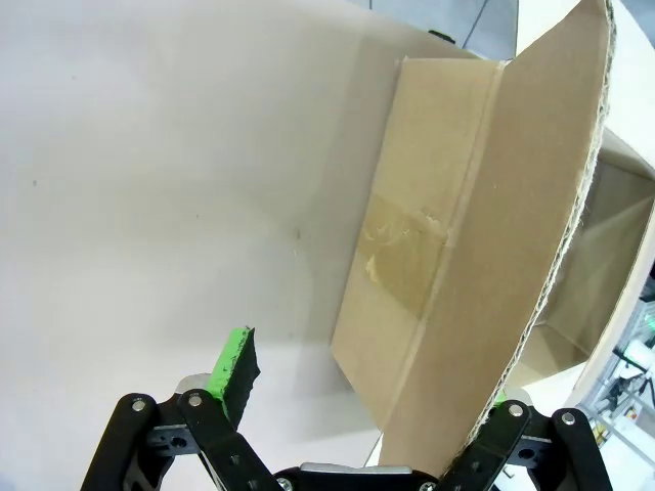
[request] Tell me the distance from the camera to the surface at (130, 450). A rough figure will do. Spell it out.
[reply] seven centimetres
[request] Tell me the distance from the camera to the surface at (372, 447). A rough figure will do. Spell it out.
[reply] forty-three centimetres
[request] Tell me the distance from the camera to the surface at (43, 190). A rough figure will do. Spell it out.
[reply] nineteen centimetres
[request] Tell me the distance from the camera to the surface at (144, 308). A rough figure will do. Spell it out.
[reply] twenty-five centimetres
[request] Tell me the distance from the camera to the surface at (617, 390). A rough figure will do. Spell it out.
[reply] one hundred thirty-eight centimetres
